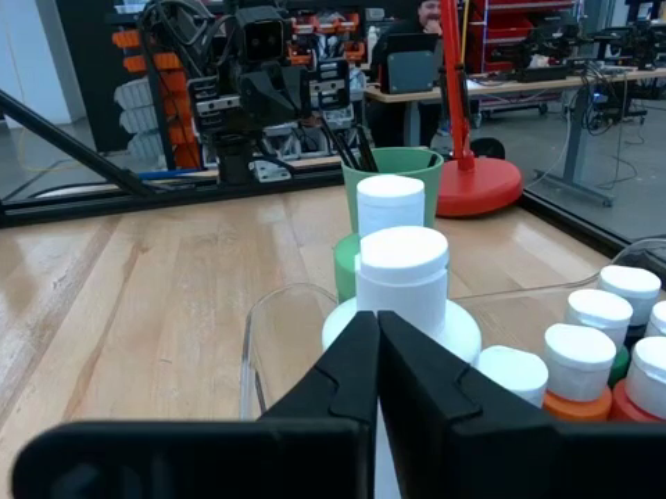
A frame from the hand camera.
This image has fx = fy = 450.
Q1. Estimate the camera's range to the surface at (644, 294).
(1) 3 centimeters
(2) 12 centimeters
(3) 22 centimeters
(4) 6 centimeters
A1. (3)

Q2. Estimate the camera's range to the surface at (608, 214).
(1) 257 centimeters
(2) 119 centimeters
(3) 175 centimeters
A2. (1)

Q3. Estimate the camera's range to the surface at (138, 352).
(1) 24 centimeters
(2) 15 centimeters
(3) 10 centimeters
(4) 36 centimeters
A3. (4)

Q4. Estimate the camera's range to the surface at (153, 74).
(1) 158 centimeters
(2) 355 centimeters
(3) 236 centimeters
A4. (3)

